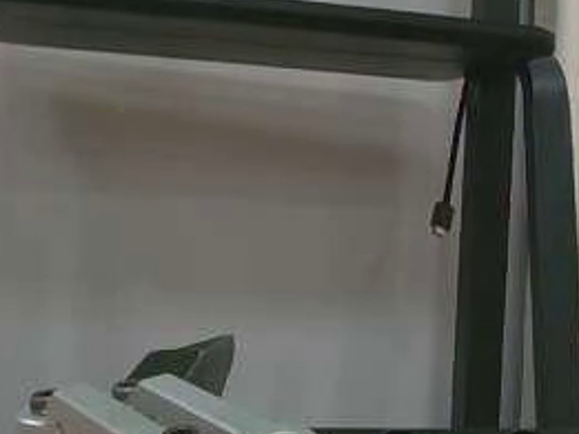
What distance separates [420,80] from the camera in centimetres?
101.5

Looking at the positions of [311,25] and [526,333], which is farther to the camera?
[526,333]

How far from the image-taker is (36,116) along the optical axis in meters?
0.92

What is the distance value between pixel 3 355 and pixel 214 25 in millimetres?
444

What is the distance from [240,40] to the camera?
747 millimetres

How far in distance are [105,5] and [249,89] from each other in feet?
1.09

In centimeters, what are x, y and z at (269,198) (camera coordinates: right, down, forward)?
(-2.0, -2.3, 98.2)

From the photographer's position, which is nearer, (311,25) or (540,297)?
(311,25)

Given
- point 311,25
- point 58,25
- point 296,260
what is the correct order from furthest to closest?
point 296,260
point 58,25
point 311,25

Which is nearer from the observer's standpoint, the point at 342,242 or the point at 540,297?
the point at 540,297

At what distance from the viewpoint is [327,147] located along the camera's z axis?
0.99 m

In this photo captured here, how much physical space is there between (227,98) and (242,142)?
52mm

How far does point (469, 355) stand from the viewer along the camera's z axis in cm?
89.8

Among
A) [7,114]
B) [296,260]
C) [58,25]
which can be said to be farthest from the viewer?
[296,260]

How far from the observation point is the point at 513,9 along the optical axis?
2.870 ft

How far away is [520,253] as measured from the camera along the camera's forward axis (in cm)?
92.6

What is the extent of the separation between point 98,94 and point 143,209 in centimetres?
13.0

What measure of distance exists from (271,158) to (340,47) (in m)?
0.25

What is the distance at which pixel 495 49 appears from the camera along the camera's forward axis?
0.72 meters

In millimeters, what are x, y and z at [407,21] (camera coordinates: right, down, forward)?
(93, -157, 677)

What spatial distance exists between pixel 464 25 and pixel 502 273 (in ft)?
1.01

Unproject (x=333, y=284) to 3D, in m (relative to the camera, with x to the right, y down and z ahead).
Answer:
(0.053, 0.076, 1.008)

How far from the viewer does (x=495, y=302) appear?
2.927 ft
